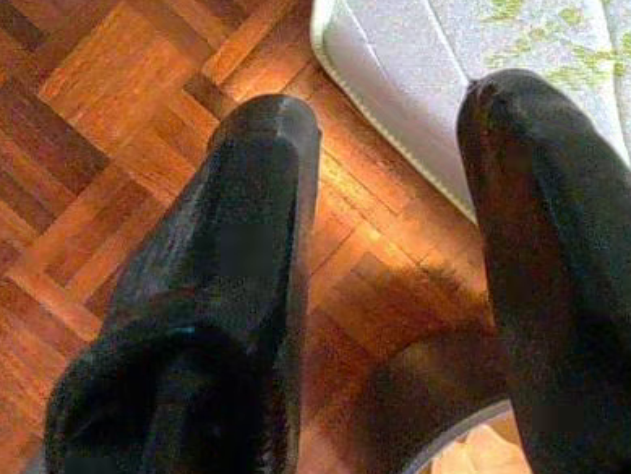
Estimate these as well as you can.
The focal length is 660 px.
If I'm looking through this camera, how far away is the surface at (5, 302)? ~68.3cm
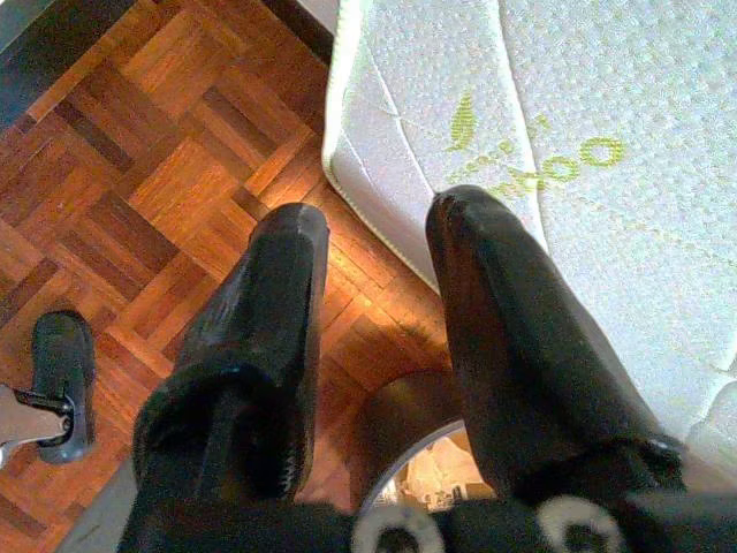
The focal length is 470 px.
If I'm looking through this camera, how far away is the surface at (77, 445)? ~60.5cm
